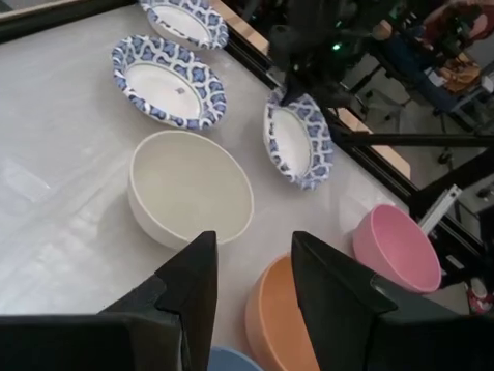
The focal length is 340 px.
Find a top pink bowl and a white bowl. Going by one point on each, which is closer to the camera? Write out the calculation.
Top pink bowl: at (394, 250), depth ~ 61.5 cm
White bowl: at (190, 186), depth ~ 48.5 cm
Depths: 48.5 < 61.5
Closer to the camera: white bowl
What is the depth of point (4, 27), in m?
0.451
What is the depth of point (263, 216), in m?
0.536
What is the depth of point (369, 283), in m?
0.070
